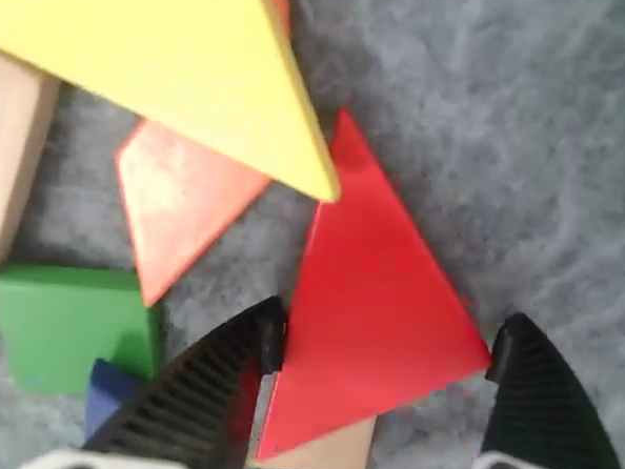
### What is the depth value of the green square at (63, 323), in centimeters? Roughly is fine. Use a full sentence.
Relative to the camera, the green square at (63, 323) sits at a depth of 11 cm.

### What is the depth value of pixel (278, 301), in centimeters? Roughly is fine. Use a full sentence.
Relative to the camera, pixel (278, 301) sits at a depth of 12 cm.

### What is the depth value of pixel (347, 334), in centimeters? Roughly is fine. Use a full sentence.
Relative to the camera, pixel (347, 334) sits at a depth of 11 cm.

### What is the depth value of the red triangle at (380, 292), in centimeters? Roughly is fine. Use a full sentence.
Relative to the camera, the red triangle at (380, 292) sits at a depth of 11 cm.

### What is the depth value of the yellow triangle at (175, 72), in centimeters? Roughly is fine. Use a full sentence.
Relative to the camera, the yellow triangle at (175, 72) sits at a depth of 8 cm.

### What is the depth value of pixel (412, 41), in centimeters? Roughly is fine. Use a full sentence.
Relative to the camera, pixel (412, 41) sits at a depth of 9 cm.

